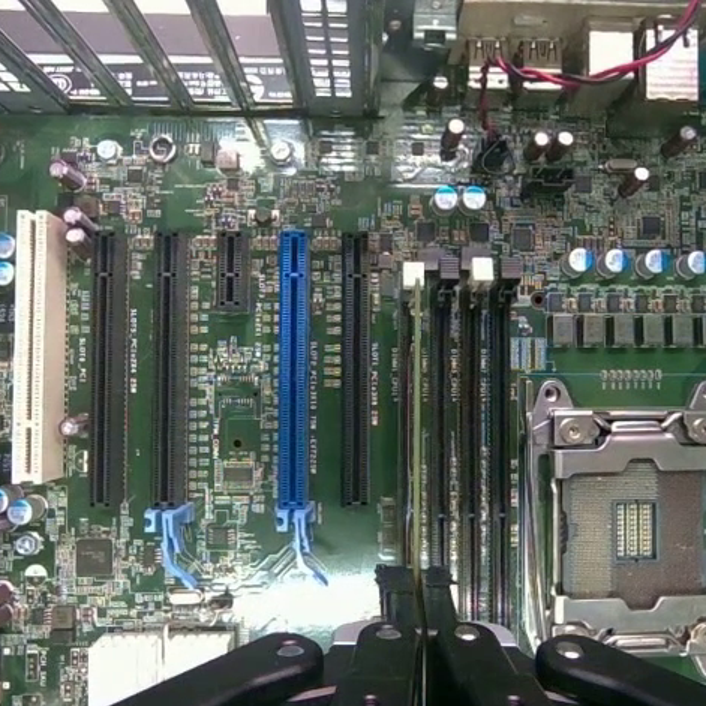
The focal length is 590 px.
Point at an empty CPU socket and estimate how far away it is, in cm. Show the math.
Position in the image: (637, 528)
Edge pixels: (629, 408), (656, 645)
Size in the image = sqrt((656 - 629)**2 + (645 - 408)**2) = 239 px
Actual size ~ 8.2 cm
Depth = focal length * actual size / size in the image = 590 * 8.2 / 239 = 20.2 cm
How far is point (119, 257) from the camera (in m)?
0.200
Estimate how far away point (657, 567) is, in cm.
20.5
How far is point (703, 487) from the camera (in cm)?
20.7
